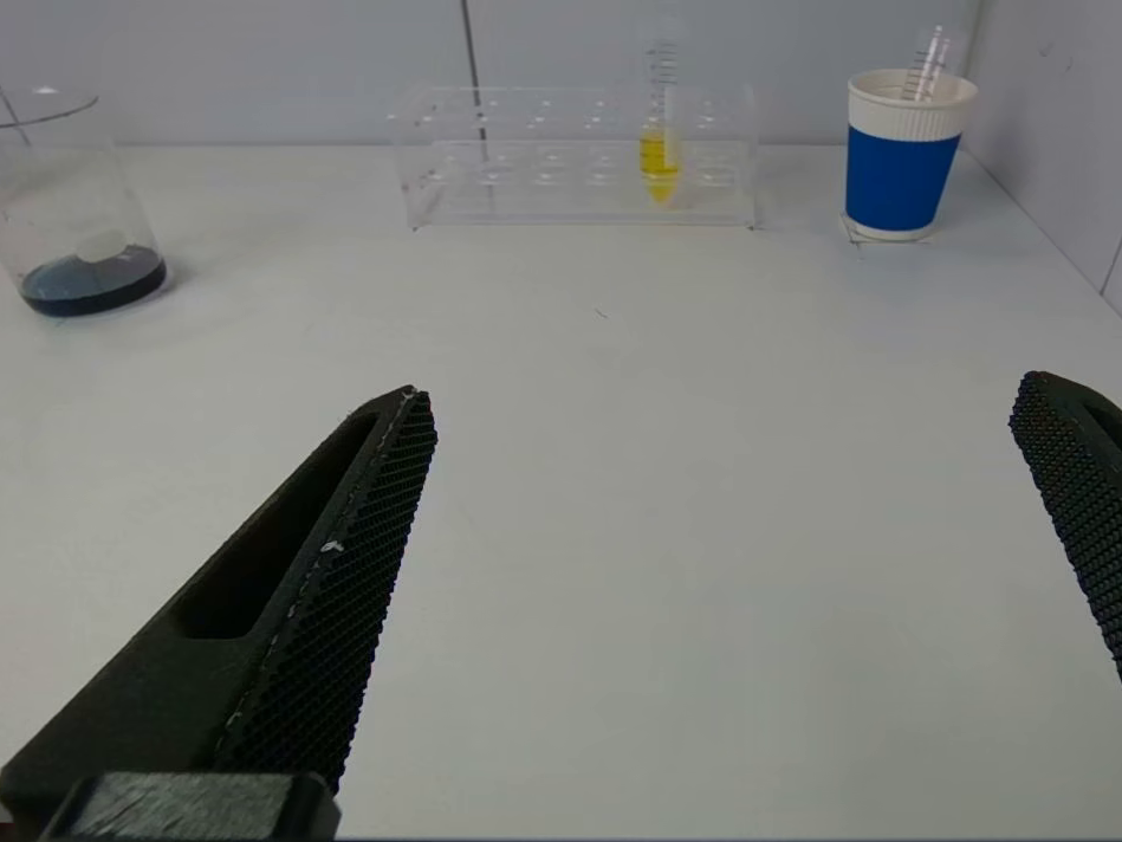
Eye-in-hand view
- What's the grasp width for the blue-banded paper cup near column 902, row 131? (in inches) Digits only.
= 2.5
